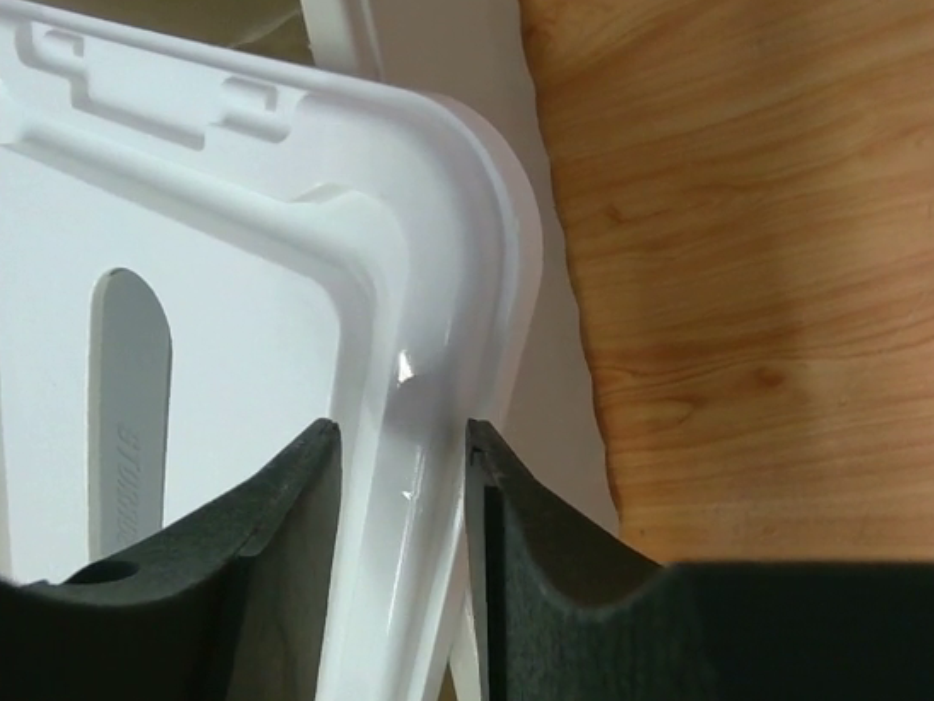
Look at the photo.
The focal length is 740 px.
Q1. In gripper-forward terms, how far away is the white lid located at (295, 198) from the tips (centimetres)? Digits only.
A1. 5

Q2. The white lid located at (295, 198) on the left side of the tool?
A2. Yes.

